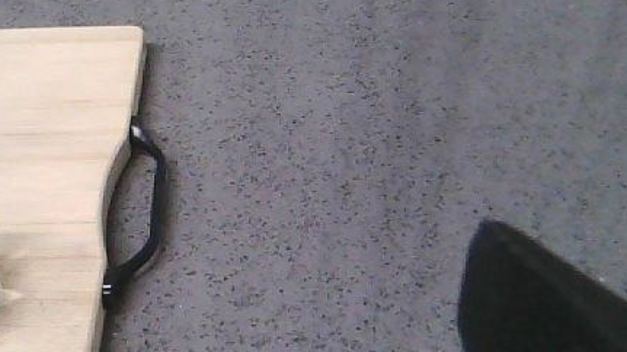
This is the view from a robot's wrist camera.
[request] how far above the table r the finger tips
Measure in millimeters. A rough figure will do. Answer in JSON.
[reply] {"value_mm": 178}
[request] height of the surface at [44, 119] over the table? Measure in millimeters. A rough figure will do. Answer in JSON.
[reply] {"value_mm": 17}
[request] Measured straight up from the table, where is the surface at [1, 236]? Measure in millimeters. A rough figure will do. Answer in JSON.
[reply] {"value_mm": 17}
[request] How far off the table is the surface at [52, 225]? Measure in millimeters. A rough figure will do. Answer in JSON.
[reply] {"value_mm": 17}
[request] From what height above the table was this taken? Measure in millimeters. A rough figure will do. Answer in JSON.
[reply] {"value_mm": 277}
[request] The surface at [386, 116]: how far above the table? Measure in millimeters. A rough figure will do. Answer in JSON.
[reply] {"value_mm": 0}
